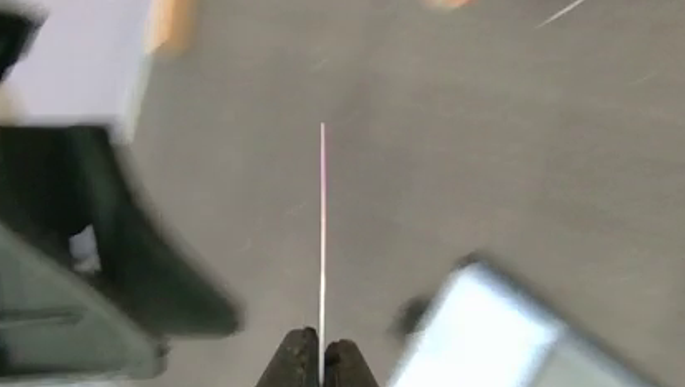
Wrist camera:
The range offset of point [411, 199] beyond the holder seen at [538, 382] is 8.7 cm.
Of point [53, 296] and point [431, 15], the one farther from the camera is point [431, 15].
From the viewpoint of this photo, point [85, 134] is 31.7 cm away.
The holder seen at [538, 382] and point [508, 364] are 1.8 cm apart.
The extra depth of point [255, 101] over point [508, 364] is 19.1 cm.
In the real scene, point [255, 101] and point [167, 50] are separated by 14.4 cm, point to point.
